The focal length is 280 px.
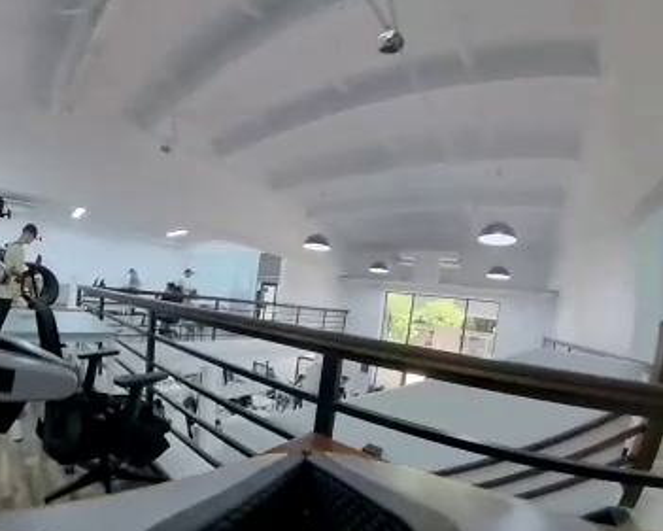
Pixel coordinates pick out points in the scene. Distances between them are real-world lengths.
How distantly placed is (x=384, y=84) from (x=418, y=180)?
7.607 feet

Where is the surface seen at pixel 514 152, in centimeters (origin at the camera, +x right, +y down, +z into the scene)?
(292.4, -189.0, 420.2)

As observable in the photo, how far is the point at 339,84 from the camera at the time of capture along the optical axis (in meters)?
3.621

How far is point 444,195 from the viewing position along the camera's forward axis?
5804 millimetres

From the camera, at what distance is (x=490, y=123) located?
3792mm

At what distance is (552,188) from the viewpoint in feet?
15.097

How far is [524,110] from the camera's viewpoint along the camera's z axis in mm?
3356

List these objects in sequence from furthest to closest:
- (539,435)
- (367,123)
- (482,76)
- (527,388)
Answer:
(367,123)
(482,76)
(539,435)
(527,388)

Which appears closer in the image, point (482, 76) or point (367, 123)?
point (482, 76)

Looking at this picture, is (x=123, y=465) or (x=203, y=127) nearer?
(x=123, y=465)

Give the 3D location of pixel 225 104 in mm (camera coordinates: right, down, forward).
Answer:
(-1554, -2519, 4050)

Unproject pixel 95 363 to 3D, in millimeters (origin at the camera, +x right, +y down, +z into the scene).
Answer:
(-1339, 511, 1237)

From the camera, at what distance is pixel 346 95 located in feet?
12.545

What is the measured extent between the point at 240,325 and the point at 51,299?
78.7 cm

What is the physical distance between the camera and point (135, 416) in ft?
3.199

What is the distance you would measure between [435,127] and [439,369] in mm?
4403

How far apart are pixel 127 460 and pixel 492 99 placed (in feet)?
16.192

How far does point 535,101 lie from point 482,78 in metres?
0.796

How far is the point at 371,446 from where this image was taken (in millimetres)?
2283

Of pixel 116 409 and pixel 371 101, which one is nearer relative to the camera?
pixel 116 409

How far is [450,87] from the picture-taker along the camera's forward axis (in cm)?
333.1

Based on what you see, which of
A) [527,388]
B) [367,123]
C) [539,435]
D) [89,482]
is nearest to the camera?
[527,388]

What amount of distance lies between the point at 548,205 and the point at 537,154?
1.268 m
